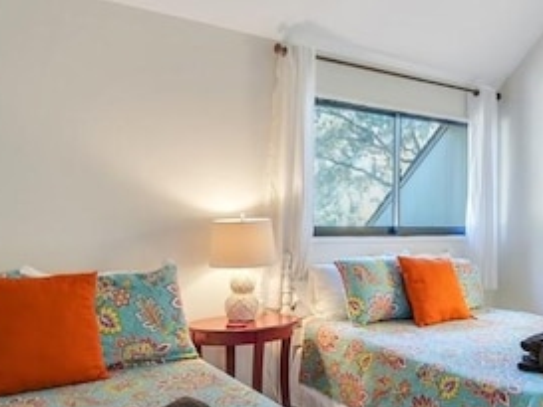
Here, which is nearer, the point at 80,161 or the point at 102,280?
the point at 102,280

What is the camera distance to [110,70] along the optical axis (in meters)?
3.13

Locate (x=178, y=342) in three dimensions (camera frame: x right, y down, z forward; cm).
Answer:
(-36, 60, 249)

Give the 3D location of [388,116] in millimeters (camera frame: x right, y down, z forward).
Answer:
(870, -638, 3954)

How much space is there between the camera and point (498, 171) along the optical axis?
4.16 meters

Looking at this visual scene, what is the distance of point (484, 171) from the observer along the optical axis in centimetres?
404

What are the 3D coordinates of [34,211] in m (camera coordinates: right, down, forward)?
(-1.05, 0.05, 2.97)

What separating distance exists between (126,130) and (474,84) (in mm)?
2549

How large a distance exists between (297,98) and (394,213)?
1.15m

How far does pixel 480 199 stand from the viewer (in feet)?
13.2

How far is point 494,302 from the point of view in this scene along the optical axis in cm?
415

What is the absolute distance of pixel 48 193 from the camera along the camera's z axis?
2.99 m

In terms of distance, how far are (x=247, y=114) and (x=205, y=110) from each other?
24 centimetres

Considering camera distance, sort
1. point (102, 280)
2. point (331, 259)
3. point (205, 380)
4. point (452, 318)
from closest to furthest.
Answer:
point (205, 380), point (102, 280), point (452, 318), point (331, 259)

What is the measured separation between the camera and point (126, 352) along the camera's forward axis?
239cm

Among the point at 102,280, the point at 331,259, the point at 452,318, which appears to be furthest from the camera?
the point at 331,259

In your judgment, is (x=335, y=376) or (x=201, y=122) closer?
(x=335, y=376)

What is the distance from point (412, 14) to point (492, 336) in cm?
214

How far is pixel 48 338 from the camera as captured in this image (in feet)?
7.23

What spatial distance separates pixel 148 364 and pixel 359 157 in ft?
6.82

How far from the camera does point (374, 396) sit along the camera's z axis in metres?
2.46

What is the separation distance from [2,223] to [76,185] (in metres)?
0.34

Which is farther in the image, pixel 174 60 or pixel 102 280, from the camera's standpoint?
pixel 174 60
